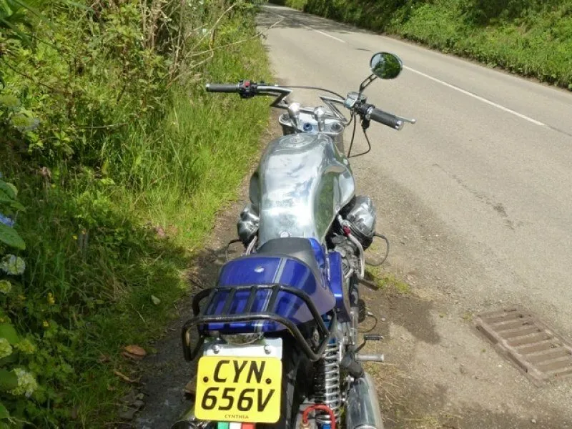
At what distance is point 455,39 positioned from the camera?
16922mm

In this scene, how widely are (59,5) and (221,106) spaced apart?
1.99m

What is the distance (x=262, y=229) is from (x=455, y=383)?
5.22ft

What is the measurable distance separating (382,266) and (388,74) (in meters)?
1.77

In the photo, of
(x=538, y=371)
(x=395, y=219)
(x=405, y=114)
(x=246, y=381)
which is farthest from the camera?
(x=405, y=114)

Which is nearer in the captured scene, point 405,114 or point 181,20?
point 181,20

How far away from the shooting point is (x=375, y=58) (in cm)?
328

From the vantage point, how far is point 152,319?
3.50 metres

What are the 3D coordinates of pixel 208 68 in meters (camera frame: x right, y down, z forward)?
(-0.95, -1.79, 6.95)

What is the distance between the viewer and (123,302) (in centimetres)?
350

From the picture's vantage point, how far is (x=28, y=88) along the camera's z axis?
389 centimetres

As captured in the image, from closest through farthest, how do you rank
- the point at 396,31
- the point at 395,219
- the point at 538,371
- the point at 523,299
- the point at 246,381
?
the point at 246,381, the point at 538,371, the point at 523,299, the point at 395,219, the point at 396,31

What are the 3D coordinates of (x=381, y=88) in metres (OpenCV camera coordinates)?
(1.88, -2.49, 11.18)

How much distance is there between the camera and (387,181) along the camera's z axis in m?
6.45

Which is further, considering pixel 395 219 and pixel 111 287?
pixel 395 219

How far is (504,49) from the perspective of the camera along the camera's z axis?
1441 cm

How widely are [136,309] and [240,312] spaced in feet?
6.57

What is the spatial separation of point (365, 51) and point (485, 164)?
1017 cm

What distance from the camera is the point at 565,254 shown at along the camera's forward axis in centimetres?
489

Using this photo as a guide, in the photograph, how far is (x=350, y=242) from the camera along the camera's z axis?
3139 mm

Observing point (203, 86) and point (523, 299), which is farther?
point (203, 86)

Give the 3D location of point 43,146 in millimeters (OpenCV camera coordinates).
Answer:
(-1671, -470, 3904)

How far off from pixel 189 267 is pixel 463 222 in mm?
2715
